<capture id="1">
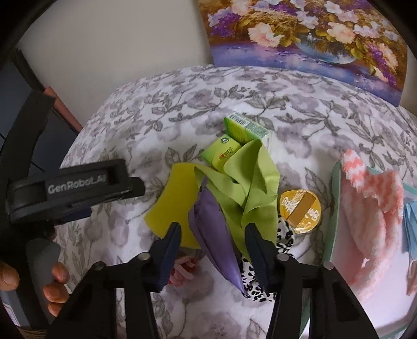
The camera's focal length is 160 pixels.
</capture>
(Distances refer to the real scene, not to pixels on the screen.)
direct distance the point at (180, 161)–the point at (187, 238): 12.8cm.
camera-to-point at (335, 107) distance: 21.7cm.
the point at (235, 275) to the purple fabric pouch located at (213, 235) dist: 3.9cm.
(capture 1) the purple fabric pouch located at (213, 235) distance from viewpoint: 11.3cm.
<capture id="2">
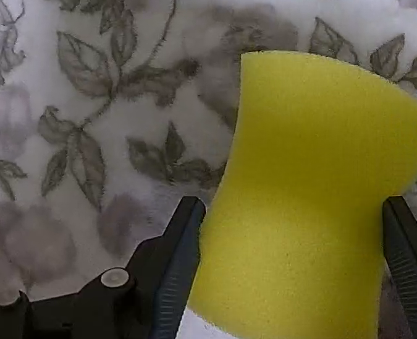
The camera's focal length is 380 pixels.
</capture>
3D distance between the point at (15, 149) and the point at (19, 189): 2.5cm.
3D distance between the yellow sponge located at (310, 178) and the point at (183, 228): 4.1cm.
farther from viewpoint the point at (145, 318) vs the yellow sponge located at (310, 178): The yellow sponge located at (310, 178).
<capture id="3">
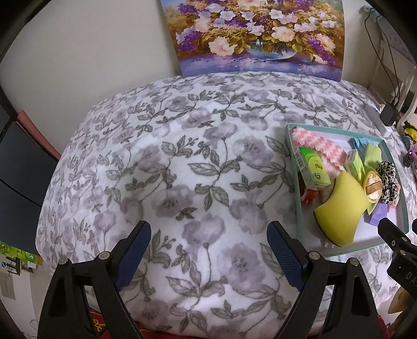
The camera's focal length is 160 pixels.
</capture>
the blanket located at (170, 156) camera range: 31.4cm.
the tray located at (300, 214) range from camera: 19.3cm.
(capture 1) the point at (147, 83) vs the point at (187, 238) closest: The point at (187, 238).
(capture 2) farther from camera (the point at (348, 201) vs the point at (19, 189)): The point at (19, 189).
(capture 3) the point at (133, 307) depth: 18.3cm.
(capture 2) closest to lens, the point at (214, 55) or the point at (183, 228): The point at (183, 228).
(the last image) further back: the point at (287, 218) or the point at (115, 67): The point at (115, 67).
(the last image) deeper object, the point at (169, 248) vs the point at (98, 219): The point at (98, 219).
